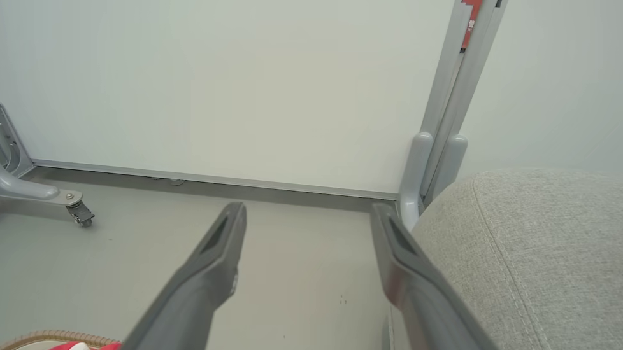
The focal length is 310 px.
Query: Work out how far the surface at (21,147) is from the camera's viewpoint. Round it.
Result: About 73 cm from the camera.
Query: Estimate depth: the surface at (609,343). Round it.
Result: The surface at (609,343) sits about 18 cm away.
Query: How far is the surface at (276,277) from where the picture was taken? Round it.
Result: The surface at (276,277) sits about 60 cm away.
Query: Need depth of the post located at (430,162) from the camera. Round it.
Result: It's about 67 cm away.
Query: How long would a straight line from the pale wall panel located at (221,72) to the post located at (430,162) be? Round it.
Result: ~46 cm
Query: distance camera the pale wall panel located at (221,72)
Round it.
Result: Depth: 60 cm.
